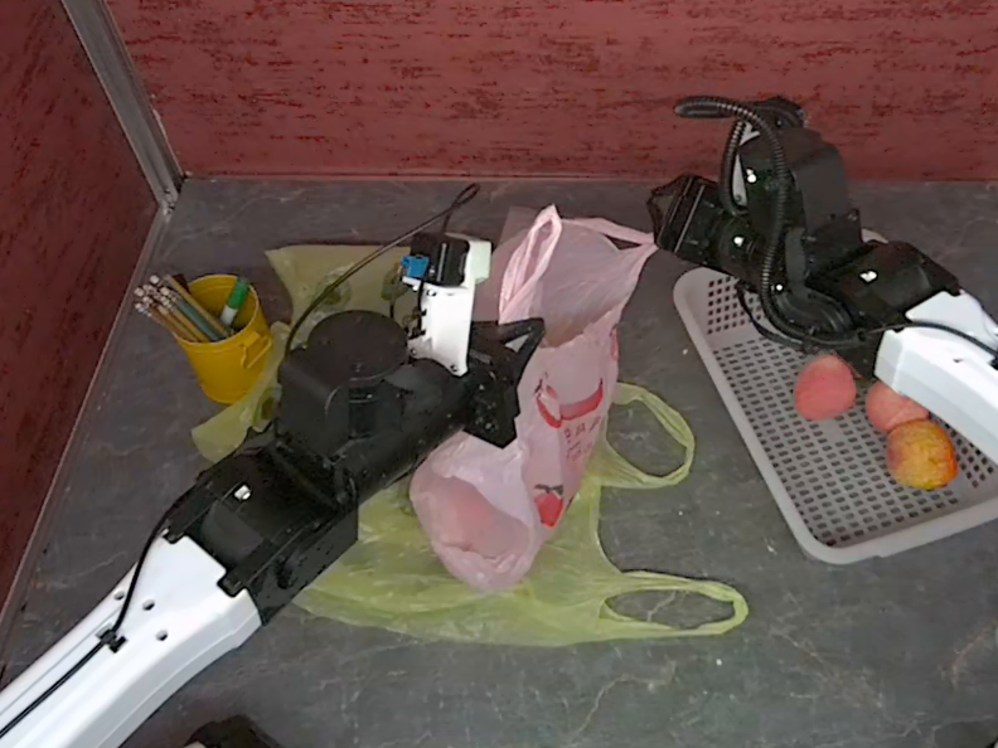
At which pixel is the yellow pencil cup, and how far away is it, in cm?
(232, 364), 95.5 cm
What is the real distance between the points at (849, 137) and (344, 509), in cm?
89.5
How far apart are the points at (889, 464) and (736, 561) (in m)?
0.19
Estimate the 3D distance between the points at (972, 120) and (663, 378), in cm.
54.9
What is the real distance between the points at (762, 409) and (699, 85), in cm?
40.6
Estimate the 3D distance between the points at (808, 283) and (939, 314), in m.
0.09
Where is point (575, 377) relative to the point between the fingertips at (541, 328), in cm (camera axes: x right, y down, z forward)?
2.7, 4.6, 7.0
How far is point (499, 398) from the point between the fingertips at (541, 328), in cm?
10.8
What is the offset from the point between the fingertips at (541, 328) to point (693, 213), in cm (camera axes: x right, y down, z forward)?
11.9, -8.9, 1.1
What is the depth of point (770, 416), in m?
1.01
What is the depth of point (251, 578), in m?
0.48
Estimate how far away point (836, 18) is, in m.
1.06
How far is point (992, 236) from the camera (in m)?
1.19
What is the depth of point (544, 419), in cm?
73.2
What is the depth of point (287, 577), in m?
0.50
